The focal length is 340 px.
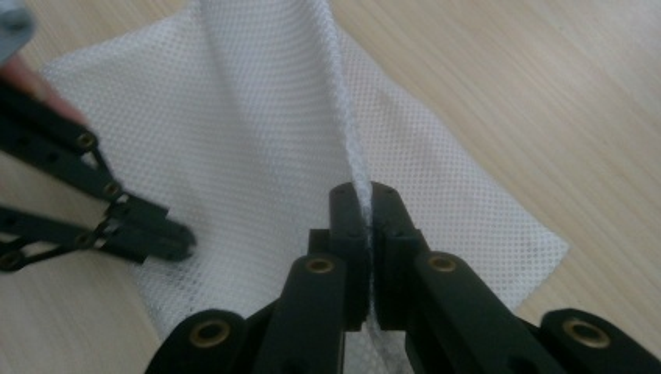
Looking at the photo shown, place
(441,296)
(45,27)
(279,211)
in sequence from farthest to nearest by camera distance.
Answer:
(45,27) → (279,211) → (441,296)

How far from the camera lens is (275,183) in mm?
176

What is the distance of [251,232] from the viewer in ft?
0.608

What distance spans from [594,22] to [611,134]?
8.9 centimetres

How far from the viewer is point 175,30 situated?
222 mm

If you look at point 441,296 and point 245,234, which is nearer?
point 441,296

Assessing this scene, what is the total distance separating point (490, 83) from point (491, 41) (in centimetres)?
3.6

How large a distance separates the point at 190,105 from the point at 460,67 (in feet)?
0.617

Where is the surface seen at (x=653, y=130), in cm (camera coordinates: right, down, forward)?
(21.8, -3.8, 22.7)

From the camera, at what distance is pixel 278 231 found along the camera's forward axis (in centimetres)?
17.7

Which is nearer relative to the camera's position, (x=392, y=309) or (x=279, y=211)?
(x=392, y=309)

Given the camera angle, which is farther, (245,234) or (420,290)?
(245,234)

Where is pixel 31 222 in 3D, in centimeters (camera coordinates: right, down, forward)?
(-11.3, 1.3, 12.7)

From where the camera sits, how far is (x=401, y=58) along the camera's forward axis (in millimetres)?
247

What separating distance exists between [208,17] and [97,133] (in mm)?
97

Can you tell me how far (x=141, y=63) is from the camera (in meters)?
0.216

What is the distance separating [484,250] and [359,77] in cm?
13.7

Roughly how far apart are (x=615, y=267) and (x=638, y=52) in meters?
0.157

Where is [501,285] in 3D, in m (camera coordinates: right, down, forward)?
(0.098, 0.057, 0.194)

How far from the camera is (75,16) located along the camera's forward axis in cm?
24.2

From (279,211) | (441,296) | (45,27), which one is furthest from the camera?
(45,27)

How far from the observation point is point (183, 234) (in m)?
0.177

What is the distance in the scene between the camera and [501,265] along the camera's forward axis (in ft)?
0.648
